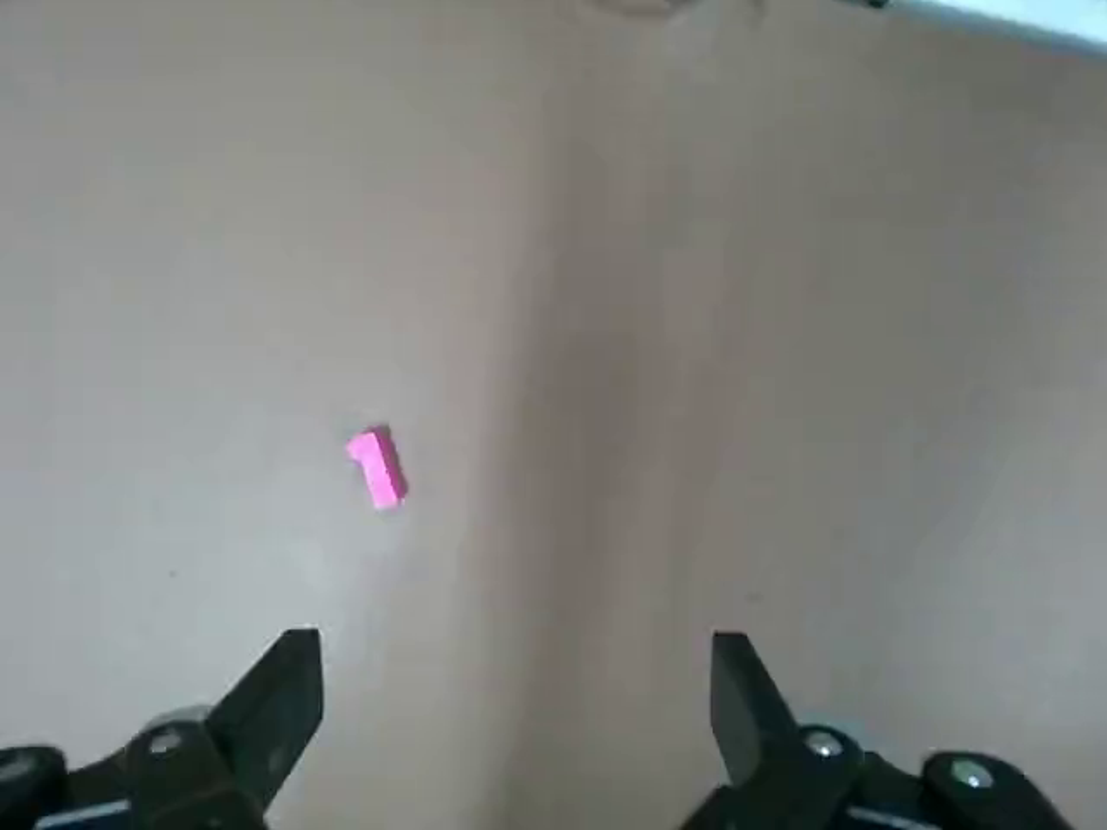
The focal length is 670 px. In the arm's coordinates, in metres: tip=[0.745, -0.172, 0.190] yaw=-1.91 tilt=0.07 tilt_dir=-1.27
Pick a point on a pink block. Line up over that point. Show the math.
Pink block: pixel (374, 450)
Where the gripper would land: (526, 491)
Error right in the picture ≈ -0.075 m
Error up in the picture ≈ 0.023 m
Picture right, in the arm's axes = (cos(yaw), sin(yaw)) = (cos(-1.91), sin(-1.91)) = (-0.333, -0.943)
Picture up, in the arm's axes = (-sin(yaw), cos(yaw)) = (0.943, -0.333)
Move = error right · picture right + error up · picture up = -0.075 · (-0.333, -0.943) + 0.023 · (0.943, -0.333) = (0.047, 0.063) m
Target = tip + move = (0.745, -0.172) + (0.047, 0.063) = (0.792, -0.109) m
Distance to move = √(0.047² + 0.063²) = 0.079 m
Lined up before the move (within 0.02 m)? 0.079 ≥ 0.02, so no
